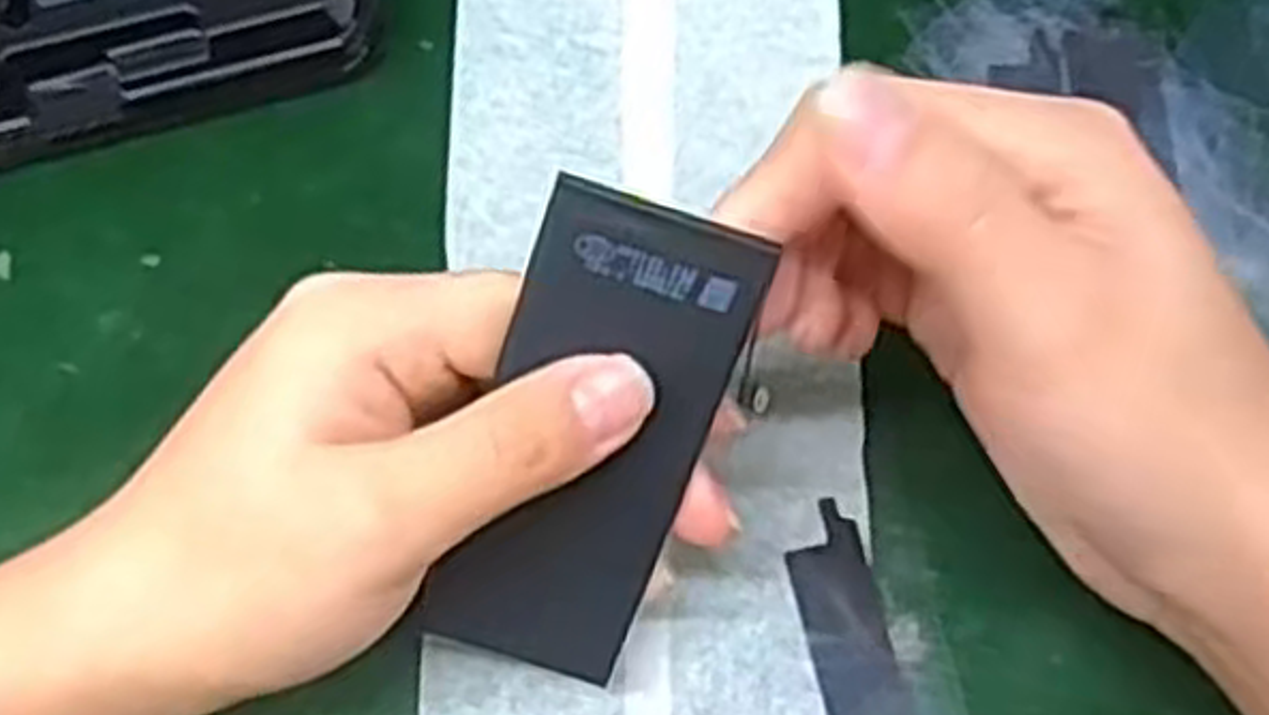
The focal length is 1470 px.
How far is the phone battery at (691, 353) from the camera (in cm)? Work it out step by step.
Opposite edges: (671, 207), (519, 663)
Actual size ≈ 8.6 cm
Apparent size = √((671 − 519)² + (663 − 207)²) = 481 px
Distance from the camera = focal length × actual size ÷ apparent size = 1470 × 8.6 ÷ 481 = 26.3 cm
